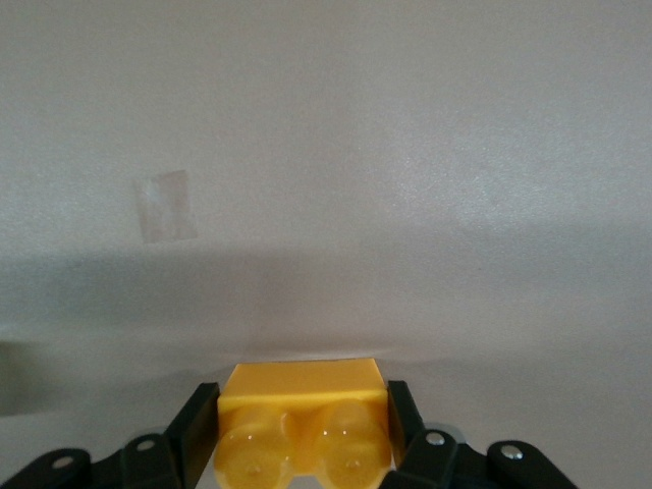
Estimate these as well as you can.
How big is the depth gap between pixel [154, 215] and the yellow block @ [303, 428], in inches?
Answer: 1.2in
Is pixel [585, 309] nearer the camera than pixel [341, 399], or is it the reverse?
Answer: Pixel [341, 399]
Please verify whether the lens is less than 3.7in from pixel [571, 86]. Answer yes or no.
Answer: No
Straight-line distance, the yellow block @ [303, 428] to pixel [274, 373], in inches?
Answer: 1.1in
